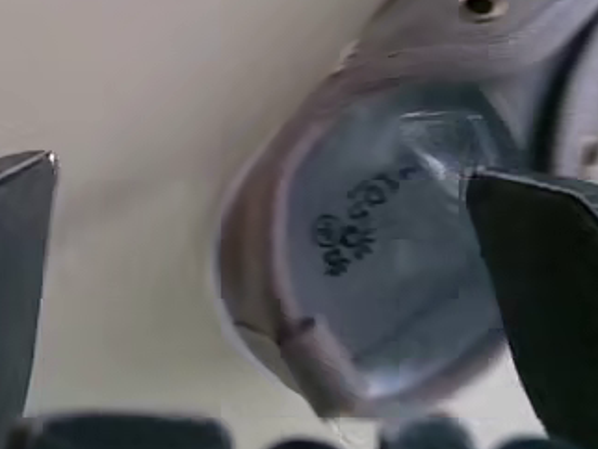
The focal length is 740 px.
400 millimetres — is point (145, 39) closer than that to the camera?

Yes

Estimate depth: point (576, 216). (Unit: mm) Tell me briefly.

82 millimetres or so.

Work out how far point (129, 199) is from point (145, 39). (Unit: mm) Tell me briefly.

Roughly 40 millimetres.

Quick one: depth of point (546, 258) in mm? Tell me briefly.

Somewhere near 89 millimetres.

